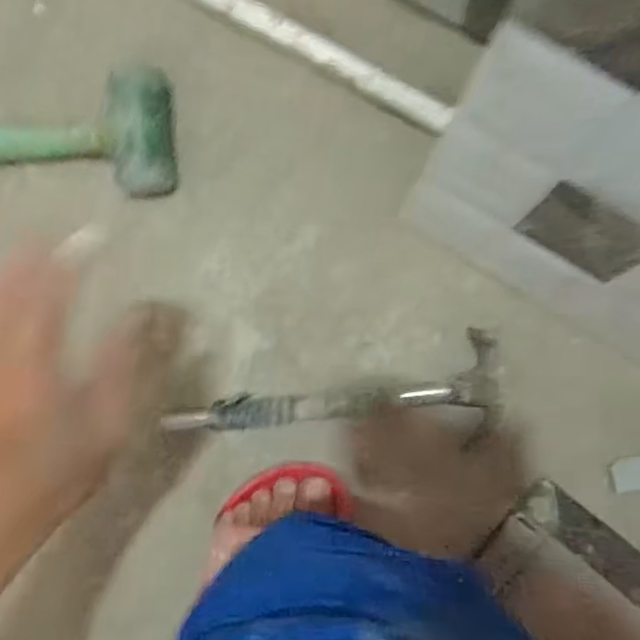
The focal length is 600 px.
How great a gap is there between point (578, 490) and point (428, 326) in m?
0.187

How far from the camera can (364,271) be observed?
0.498 meters

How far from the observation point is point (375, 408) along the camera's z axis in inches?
19.43

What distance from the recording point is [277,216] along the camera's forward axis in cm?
50.1

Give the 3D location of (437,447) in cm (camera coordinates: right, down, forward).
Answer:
(9.4, 10.2, 48.1)

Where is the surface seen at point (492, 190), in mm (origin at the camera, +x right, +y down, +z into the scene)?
(112, -84, 392)

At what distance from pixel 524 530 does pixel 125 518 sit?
1.099ft

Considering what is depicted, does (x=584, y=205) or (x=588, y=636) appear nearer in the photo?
(x=584, y=205)

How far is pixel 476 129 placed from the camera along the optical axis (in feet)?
1.151

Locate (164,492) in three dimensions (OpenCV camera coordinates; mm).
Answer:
(-134, 149, 519)

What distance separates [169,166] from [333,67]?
0.503 feet

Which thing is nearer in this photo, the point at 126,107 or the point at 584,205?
the point at 584,205

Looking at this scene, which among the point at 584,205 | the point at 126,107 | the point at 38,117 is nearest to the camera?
the point at 584,205

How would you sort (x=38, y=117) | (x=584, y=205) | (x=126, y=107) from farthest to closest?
1. (x=38, y=117)
2. (x=126, y=107)
3. (x=584, y=205)

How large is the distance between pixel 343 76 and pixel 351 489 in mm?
338

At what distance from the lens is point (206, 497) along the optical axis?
0.522m

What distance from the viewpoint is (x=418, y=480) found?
0.493m

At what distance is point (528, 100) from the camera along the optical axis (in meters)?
0.312

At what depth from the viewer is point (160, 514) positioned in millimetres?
520

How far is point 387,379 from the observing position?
49.4 centimetres

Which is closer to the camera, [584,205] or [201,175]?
[584,205]

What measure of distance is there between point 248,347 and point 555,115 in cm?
29.8

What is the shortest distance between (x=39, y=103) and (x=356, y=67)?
0.907ft
